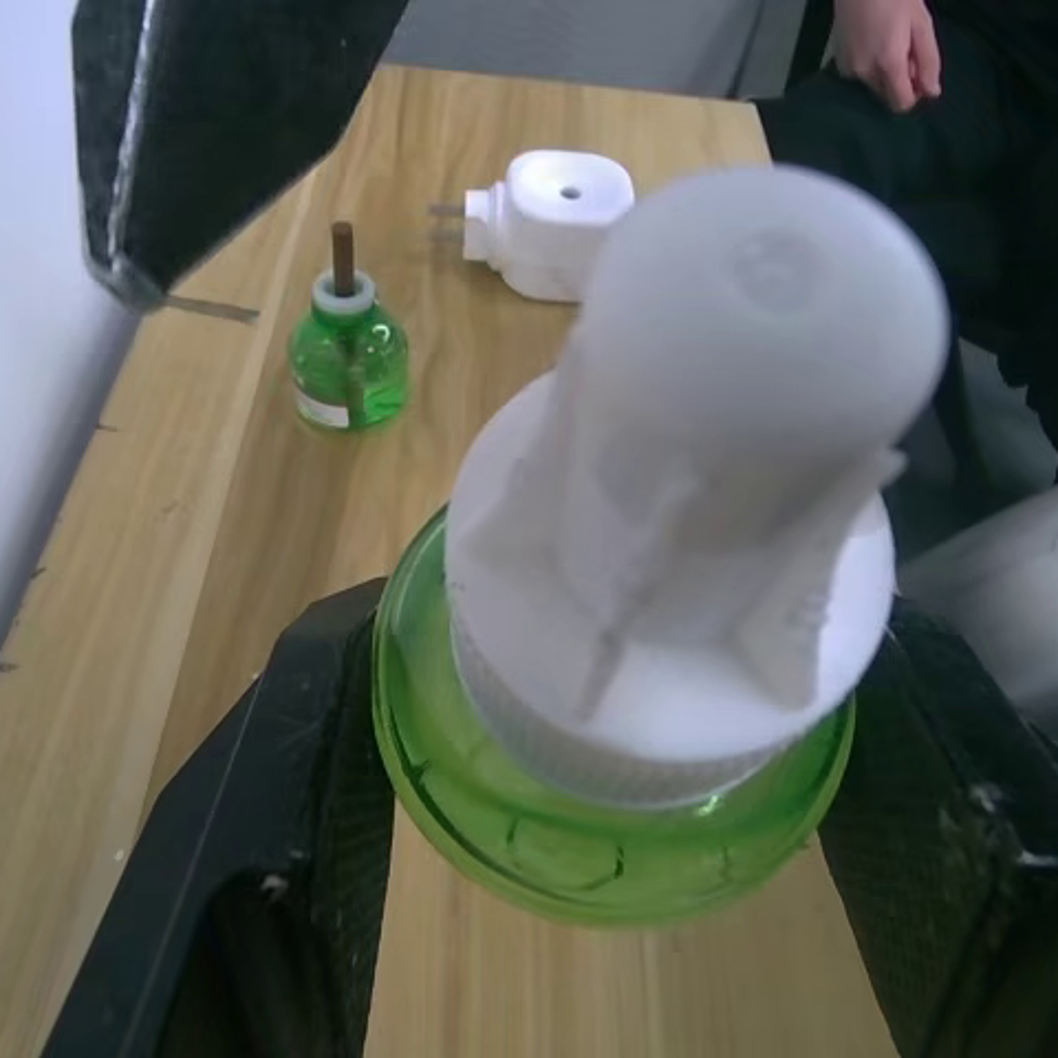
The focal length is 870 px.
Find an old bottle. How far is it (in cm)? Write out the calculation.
Position in the image: (344, 362)
Endpoints: (349, 223), (349, 428)
Span in the image = 428 - 223 = 205 px
Physical span: about 7.3 cm
Distance = focal length * physical span / span in the image = 870 * 7.3 / 205 = 31.0 cm
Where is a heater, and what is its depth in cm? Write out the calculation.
Position in the image: (552, 219)
Endpoints: (505, 278), (574, 153)
Span in the image = sqrt((574 - 505)^2 + (278 - 153)^2) = 143 px
Physical span: about 6.1 cm
Distance = focal length * physical span / span in the image = 870 * 6.1 / 143 = 37.1 cm
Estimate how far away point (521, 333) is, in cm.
35.8
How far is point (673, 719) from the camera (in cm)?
5.7
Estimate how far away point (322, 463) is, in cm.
31.3
